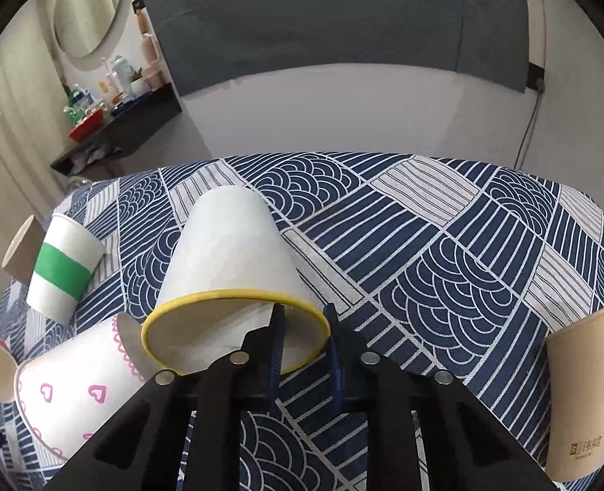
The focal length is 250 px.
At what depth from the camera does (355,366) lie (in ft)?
0.245

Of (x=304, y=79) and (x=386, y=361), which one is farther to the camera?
(x=304, y=79)

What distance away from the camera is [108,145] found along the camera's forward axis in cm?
63.7

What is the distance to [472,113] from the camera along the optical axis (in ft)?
1.726

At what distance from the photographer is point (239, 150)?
0.871 metres

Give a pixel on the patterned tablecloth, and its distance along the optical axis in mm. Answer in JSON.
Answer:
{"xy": [440, 240], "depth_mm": 149}

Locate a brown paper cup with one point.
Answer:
[581, 400]

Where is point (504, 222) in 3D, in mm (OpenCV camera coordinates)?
(162, -19, 148)

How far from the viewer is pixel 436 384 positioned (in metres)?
0.061

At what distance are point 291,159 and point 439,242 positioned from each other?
0.155 m

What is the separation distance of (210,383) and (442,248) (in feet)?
0.497

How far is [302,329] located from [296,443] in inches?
2.35

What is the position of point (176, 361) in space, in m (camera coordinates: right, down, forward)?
(-0.061, 0.057, 0.100)

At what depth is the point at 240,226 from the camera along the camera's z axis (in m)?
0.115

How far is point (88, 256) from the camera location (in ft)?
0.541

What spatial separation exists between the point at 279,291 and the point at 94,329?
0.098m

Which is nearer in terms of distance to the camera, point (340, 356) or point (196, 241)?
point (340, 356)

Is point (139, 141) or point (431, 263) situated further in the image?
point (139, 141)

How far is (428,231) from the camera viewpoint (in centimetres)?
15.5
